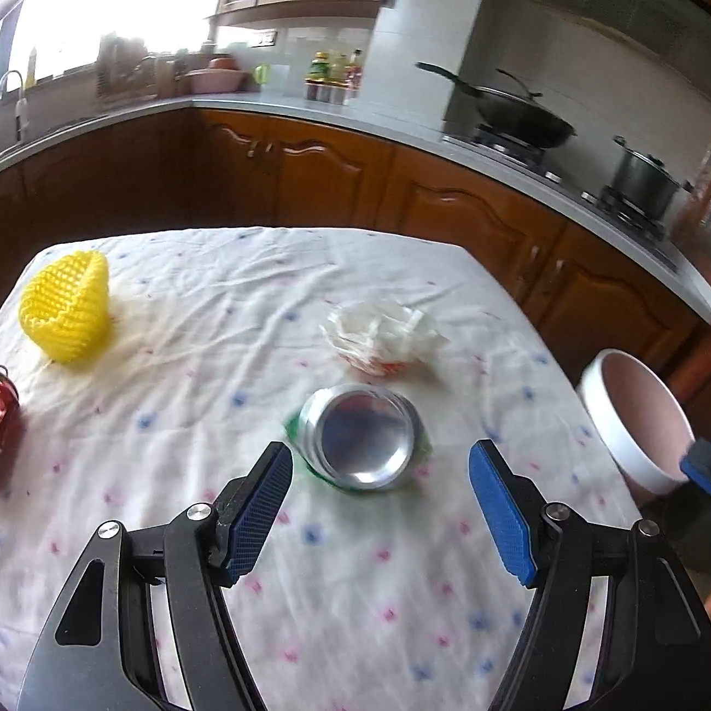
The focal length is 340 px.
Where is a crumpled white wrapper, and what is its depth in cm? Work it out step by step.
Pixel: (383, 334)
Opposite edges: (332, 347), (432, 326)
Apparent span = √((432 - 332)² + (347 - 326)²) = 102 px
Real span ≈ 8.0 cm
Depth = focal length × real span / apparent span = 340 × 8.0 / 102 = 26.7 cm
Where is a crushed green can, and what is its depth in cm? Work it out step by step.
Pixel: (359, 436)
Opposite edges: (300, 408), (411, 462)
Apparent span = √((411 - 300)² + (462 - 408)²) = 123 px
Real span ≈ 5.7 cm
Depth = focal length × real span / apparent span = 340 × 5.7 / 123 = 15.8 cm
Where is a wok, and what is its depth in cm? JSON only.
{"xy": [520, 118], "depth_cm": 70.3}
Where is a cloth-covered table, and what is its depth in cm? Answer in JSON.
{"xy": [339, 591], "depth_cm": 16.0}
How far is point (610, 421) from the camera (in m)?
0.283
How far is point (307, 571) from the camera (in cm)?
16.4
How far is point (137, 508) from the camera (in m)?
0.156
